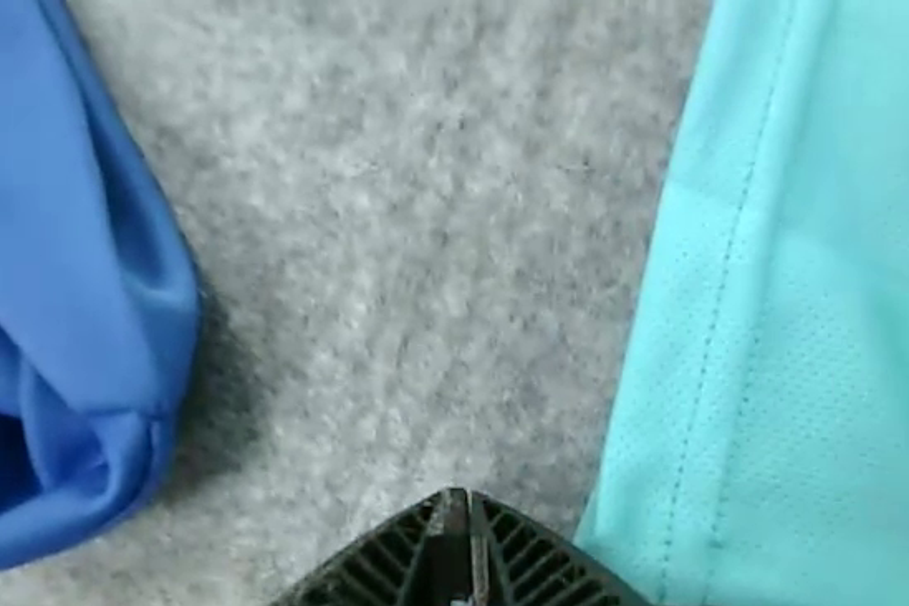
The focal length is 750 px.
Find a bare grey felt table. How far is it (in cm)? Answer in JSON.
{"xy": [419, 249], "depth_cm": 13.6}
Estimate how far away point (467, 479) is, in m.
0.136
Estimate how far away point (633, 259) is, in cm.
13.2
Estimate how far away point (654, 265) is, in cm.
12.1
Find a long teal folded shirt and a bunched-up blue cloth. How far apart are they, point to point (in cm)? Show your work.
Long teal folded shirt: pixel (848, 331), depth: about 11.8 cm
Bunched-up blue cloth: pixel (70, 331), depth: about 11.4 cm
Gap across the image: about 11.9 cm
Depth gap = 11.8 - 11.4 = 0.4 cm
Straight-line distance = sqrt(gap across the image^2 + depth gap^2) = sqrt(11.9^2 + 0.4^2) = 11.9 cm
